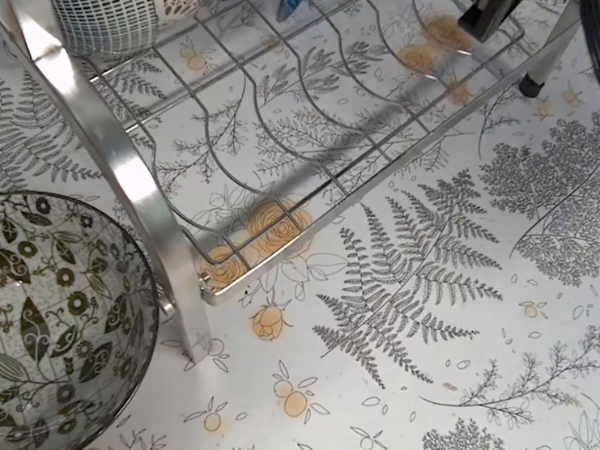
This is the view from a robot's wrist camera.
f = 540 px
**Question:** camera to the spot at (x=44, y=413) distance pls
**Answer:** The spot at (x=44, y=413) sits about 9.9 in away.

**Question:** Quick one: the spot at (x=520, y=74) or the spot at (x=320, y=283), which is farther out from the camera?
**Answer:** It would be the spot at (x=520, y=74).

**Question:** Need the farther of the spot at (x=341, y=82) and the spot at (x=426, y=285) from the camera.
**Answer:** Looks like the spot at (x=341, y=82).

**Question:** Tell which is farther away: the spot at (x=64, y=391) or the spot at (x=171, y=229).
**Answer:** I think the spot at (x=64, y=391).

